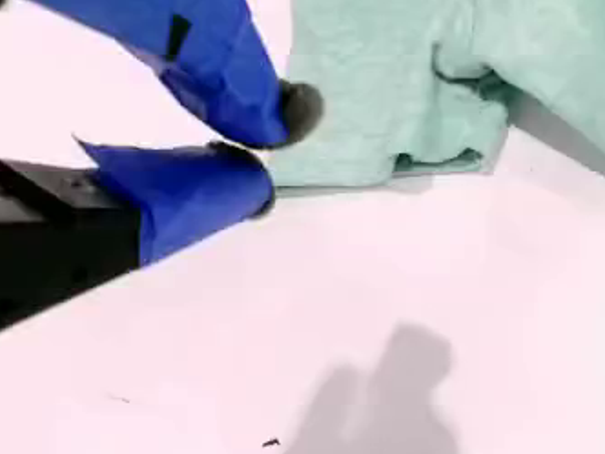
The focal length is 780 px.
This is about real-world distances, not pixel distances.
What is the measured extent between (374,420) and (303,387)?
0.022m

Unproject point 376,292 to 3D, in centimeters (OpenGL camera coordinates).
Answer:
(1.8, -1.7, -18.5)

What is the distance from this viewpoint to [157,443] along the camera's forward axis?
221 millimetres

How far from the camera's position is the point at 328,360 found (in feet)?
0.622

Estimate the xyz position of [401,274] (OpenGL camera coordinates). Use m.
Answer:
(0.023, -0.012, -0.181)

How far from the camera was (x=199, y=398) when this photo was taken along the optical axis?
214 millimetres

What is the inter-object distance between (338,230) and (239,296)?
0.037m

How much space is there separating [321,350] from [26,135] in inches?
6.69

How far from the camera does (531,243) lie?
16.2 centimetres

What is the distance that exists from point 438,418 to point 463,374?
0.012 meters

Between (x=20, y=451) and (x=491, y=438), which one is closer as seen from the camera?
(x=491, y=438)

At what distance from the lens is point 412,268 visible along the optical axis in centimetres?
18.0

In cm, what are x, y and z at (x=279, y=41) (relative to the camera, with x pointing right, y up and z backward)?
(-0.6, 5.8, -22.3)

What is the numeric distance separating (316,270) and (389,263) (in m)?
0.022

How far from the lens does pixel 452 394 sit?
0.167 metres

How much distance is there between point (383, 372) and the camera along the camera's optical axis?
0.179m

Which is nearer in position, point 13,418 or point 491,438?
point 491,438

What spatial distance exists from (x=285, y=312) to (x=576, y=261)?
0.253 feet

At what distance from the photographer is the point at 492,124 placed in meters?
0.168

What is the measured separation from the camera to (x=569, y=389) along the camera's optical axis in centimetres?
15.1
